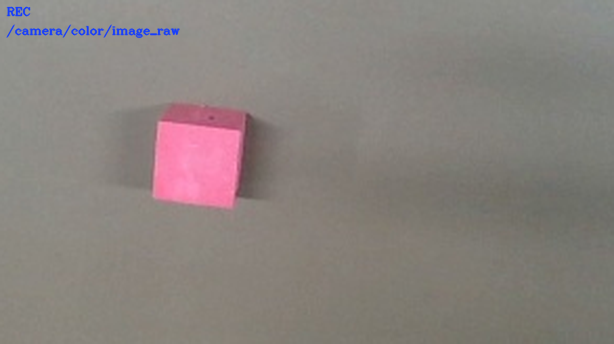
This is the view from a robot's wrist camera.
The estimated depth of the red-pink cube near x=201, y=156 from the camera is 579 millimetres.
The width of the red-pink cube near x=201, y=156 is 63 millimetres.
